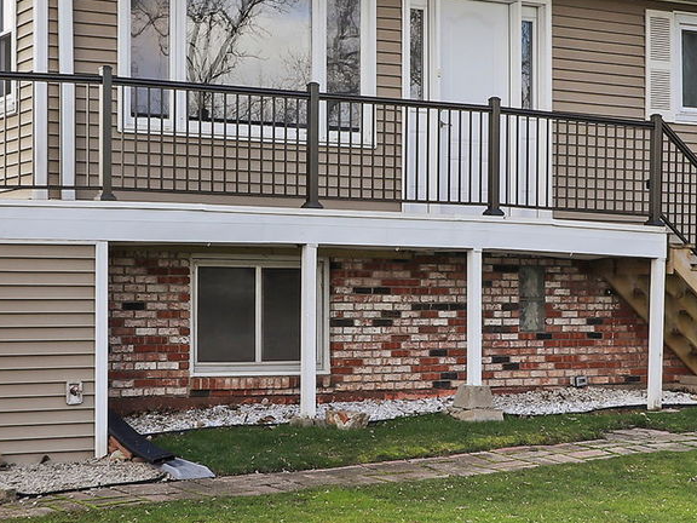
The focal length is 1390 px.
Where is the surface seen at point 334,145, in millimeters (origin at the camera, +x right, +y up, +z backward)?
(-123, 1010, -12129)

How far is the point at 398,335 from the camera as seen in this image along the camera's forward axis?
12.7 meters

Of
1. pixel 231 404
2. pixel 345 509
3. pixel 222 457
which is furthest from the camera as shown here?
pixel 231 404

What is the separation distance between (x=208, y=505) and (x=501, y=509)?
1.76m

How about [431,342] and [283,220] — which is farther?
[431,342]

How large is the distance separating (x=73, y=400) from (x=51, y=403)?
158 mm

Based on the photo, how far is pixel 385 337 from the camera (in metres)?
12.7

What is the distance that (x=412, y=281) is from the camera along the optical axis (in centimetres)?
1280

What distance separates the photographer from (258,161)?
37.9 feet

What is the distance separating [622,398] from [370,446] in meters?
3.67

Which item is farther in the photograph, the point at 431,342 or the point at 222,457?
the point at 431,342

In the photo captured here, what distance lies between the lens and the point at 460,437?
35.5ft

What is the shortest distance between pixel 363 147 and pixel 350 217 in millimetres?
1276

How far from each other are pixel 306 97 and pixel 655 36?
4.98 meters

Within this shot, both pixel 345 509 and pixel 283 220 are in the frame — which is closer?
pixel 345 509

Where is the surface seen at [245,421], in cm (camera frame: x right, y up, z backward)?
(-84, -130, -1138)

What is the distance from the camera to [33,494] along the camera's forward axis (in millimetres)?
8919

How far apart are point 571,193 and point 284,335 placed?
3215mm

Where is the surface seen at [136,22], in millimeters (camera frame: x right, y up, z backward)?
(-1761, 1981, -11465)

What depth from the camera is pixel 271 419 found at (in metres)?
11.5

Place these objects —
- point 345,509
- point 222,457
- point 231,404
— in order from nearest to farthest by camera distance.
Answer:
1. point 345,509
2. point 222,457
3. point 231,404

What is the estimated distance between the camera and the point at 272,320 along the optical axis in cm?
1220

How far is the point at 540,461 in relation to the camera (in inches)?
400
